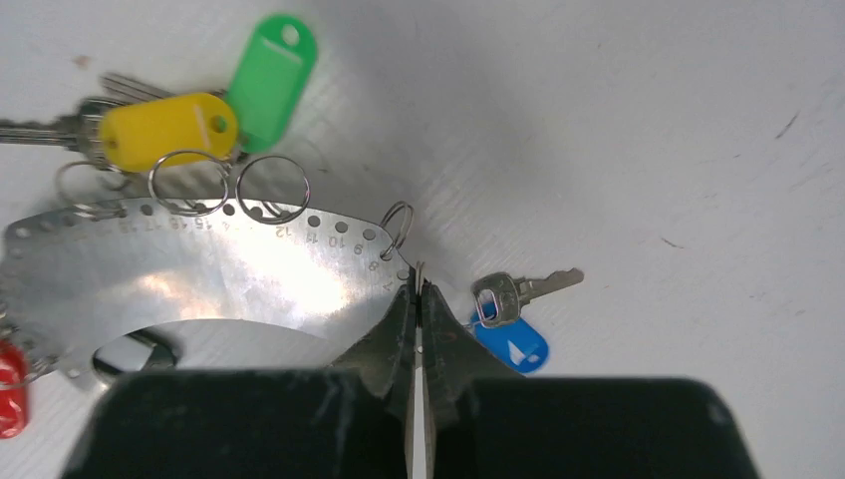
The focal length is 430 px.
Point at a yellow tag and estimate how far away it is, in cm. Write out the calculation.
Position in the image: (188, 122)
Edge pixels: (103, 145), (235, 120)
Apparent size = sqrt((235 - 103)^2 + (145 - 120)^2) = 134 px
Physical size: about 4.8 cm
Depth = focal length * physical size / apparent size = 430 * 4.8 / 134 = 15.4 cm
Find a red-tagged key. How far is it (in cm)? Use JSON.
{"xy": [13, 363], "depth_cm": 17.7}
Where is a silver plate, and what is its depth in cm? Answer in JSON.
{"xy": [104, 278], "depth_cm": 16.5}
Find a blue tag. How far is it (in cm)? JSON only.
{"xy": [514, 341], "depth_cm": 20.7}
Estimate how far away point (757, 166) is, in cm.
19.2
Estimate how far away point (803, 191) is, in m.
0.20
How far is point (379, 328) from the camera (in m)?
0.10
